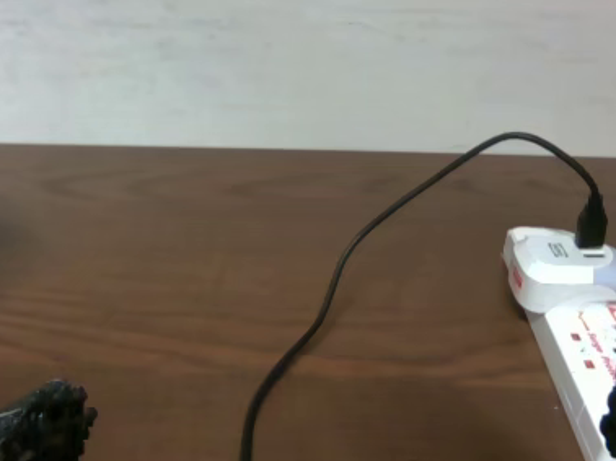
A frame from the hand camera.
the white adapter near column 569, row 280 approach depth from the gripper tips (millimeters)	212
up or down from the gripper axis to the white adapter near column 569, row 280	down
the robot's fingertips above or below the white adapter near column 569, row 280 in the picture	below
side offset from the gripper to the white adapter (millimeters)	146 to the right
